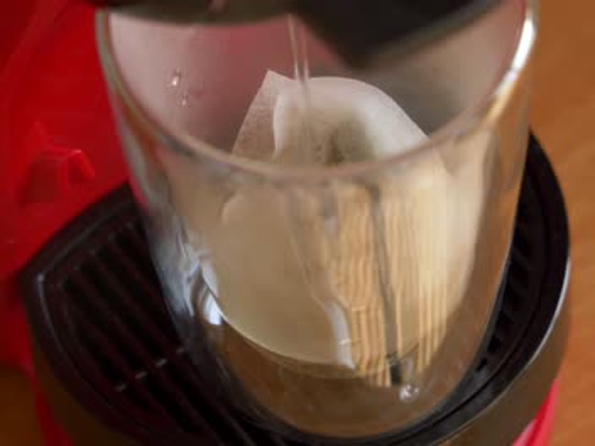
Looking through the camera, the tea bag near (343, 235) is about 0.33 m away.
The range from the camera to the glass rim near (322, 173) is 0.31 m.
The tea bag near (343, 235) measures 0.05 m across.
